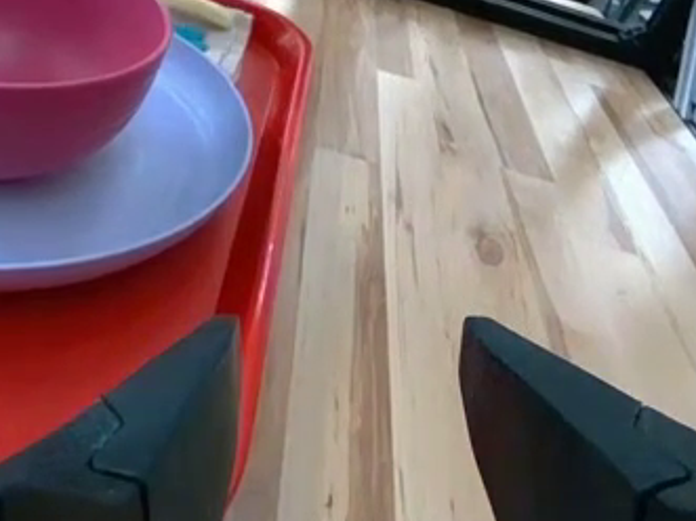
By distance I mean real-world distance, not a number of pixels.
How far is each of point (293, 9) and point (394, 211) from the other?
0.910ft

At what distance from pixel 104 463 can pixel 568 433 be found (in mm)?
47

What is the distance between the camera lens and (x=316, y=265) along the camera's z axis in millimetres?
346

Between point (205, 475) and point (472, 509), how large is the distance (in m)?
0.21

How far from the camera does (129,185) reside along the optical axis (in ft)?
1.07

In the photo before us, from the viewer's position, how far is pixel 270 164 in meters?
0.37

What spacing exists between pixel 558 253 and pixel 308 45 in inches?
8.74

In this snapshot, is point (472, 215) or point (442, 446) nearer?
point (442, 446)

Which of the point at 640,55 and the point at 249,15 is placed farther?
the point at 640,55

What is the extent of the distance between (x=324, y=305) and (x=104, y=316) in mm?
103

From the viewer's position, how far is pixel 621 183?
531 mm

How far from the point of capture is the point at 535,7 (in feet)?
2.43

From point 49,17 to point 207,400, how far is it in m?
0.32

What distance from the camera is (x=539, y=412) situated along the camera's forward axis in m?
0.08

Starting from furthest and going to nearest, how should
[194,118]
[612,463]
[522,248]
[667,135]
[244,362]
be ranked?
1. [667,135]
2. [522,248]
3. [194,118]
4. [244,362]
5. [612,463]

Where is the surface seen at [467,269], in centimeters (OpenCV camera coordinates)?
(6.6, 0.5, 38.4)

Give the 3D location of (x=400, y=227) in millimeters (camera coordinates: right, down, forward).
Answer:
(29, -19, 393)

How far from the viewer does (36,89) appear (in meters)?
0.23

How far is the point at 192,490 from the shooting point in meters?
0.07

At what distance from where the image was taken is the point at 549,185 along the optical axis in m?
0.49

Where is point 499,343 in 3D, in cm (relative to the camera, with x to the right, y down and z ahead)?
(2.1, 1.1, 9.6)

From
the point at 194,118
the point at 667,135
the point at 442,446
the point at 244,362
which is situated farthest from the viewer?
the point at 667,135

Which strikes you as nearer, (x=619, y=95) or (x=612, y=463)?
(x=612, y=463)
